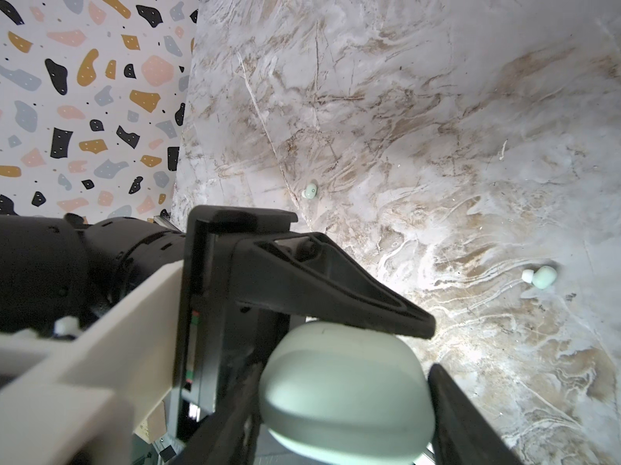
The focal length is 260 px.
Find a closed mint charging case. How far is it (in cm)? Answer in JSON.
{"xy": [348, 396], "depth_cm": 8.0}
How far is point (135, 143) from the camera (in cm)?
58.0
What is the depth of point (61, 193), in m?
0.514
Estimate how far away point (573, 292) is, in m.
0.241
